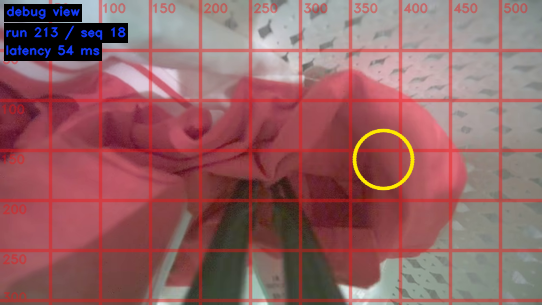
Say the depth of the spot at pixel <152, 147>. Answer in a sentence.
The z-distance from the camera to the spot at pixel <152, 147> is 9.5 centimetres.
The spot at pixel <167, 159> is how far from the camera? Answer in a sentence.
The spot at pixel <167, 159> has a depth from the camera of 9.6 centimetres.
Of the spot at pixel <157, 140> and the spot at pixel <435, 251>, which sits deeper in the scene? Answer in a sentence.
Out of the spot at pixel <157, 140> and the spot at pixel <435, 251>, the one further from the camera is the spot at pixel <435, 251>.
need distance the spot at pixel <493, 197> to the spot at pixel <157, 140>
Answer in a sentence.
The Euclidean distance from the spot at pixel <493, 197> to the spot at pixel <157, 140> measures 16.1 centimetres.
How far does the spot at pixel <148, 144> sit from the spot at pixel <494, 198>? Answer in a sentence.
Taking depth into account, the spot at pixel <494, 198> and the spot at pixel <148, 144> are 16.6 centimetres apart.
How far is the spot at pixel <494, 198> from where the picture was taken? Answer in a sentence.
The spot at pixel <494, 198> lies at roughly 9.6 centimetres from the camera.
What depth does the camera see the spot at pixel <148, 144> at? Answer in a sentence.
Seen from the camera, the spot at pixel <148, 144> lies at a depth of 9.4 centimetres.
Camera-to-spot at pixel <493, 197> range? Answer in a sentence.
The estimated depth of the spot at pixel <493, 197> from the camera is 9.6 centimetres.
